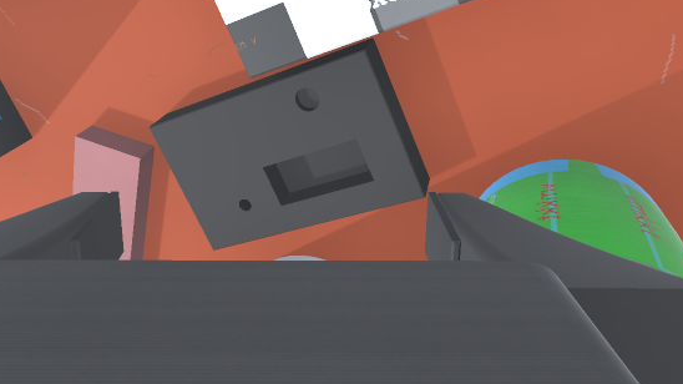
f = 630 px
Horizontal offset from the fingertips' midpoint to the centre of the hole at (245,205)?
~5 cm
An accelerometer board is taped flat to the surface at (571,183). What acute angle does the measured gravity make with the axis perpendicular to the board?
~86 deg
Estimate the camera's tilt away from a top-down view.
~31 deg
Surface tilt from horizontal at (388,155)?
~0 deg
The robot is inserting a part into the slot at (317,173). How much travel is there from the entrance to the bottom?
~1 cm
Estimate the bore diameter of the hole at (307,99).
~1 cm
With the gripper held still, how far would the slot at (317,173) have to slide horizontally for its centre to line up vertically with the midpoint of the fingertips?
~2 cm
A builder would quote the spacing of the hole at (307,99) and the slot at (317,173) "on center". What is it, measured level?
~3 cm
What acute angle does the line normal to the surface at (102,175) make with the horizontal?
~90 deg
